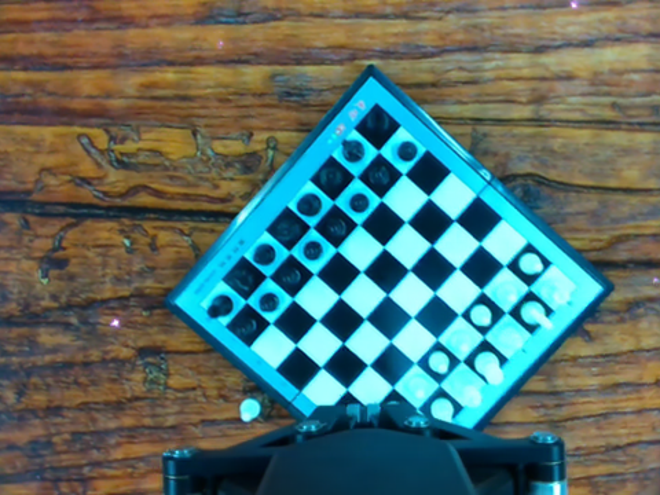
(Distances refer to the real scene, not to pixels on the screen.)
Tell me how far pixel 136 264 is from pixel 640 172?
1.157 feet

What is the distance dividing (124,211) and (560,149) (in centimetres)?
30.3

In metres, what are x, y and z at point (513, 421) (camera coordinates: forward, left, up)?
(0.435, -0.131, -0.124)

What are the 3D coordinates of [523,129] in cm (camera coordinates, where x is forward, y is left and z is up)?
(41.7, -13.1, 8.0)

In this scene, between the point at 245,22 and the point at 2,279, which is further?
the point at 2,279

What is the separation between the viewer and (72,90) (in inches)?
17.18

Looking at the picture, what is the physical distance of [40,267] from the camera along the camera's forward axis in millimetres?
449

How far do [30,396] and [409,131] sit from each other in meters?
0.326

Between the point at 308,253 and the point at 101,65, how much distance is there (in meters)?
0.190

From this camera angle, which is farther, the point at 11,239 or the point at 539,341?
the point at 11,239

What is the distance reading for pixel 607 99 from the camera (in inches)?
16.19

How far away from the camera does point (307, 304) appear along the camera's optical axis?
1.385 ft

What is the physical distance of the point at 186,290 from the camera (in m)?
0.427

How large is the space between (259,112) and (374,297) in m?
0.149

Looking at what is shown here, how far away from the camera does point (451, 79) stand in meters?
0.417

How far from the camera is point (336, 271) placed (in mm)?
418

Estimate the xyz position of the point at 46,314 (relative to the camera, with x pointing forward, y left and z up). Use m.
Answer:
(0.451, 0.199, -0.047)

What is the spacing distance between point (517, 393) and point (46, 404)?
13.25 inches

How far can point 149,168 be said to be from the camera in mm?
437

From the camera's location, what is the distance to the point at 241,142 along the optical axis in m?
0.431
